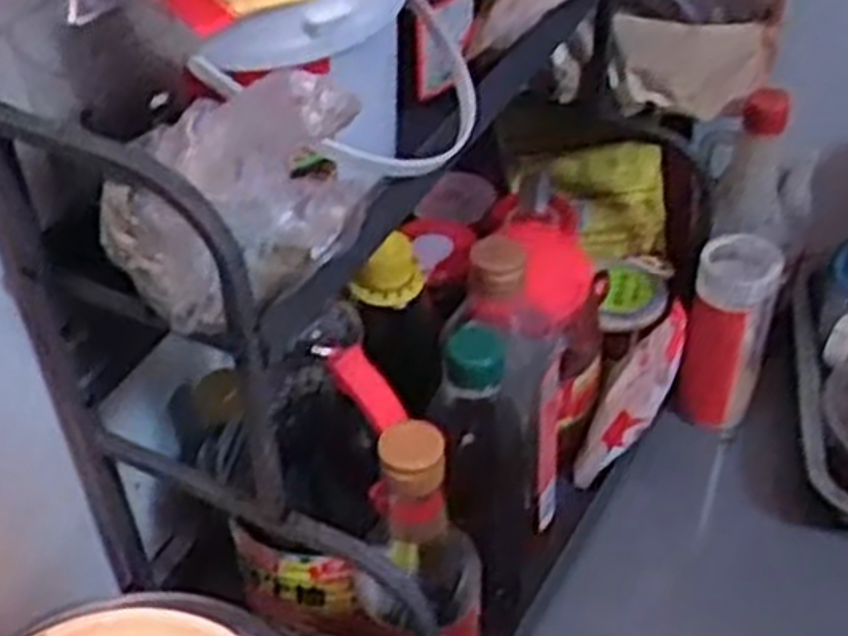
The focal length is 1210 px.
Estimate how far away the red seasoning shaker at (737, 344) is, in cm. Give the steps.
Edges: (746, 233), (712, 429)
Real size ≈ 14.1 cm
Size in the image = √((746 − 712)² + (429 − 233)²) = 199 px
Distance from the camera = focal length × real size / size in the image = 1210 × 14.1 / 199 = 85.7 cm
